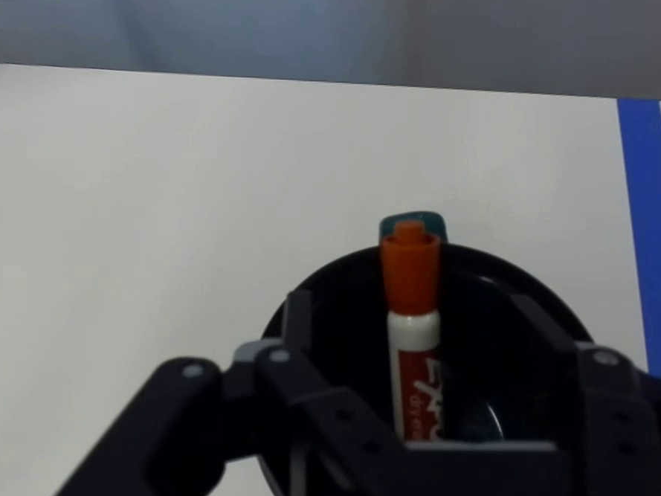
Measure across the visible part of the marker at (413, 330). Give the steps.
Physical size ≈ 1.6 cm
Edges: (388, 331), (439, 330)
Size in the image = √((439 - 388)² + (331 - 330)²) = 51 px
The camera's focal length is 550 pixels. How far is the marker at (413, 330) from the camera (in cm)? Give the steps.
Distance from the camera = focal length · physical size / size in the image = 550 · 1.6 / 51 = 17.3 cm
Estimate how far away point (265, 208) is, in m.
0.315
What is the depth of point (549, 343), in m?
0.133
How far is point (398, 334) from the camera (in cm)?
17.2
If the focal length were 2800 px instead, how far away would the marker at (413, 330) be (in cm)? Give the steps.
Distance from the camera = focal length · physical size / size in the image = 2800 · 1.6 / 51 = 87.8 cm
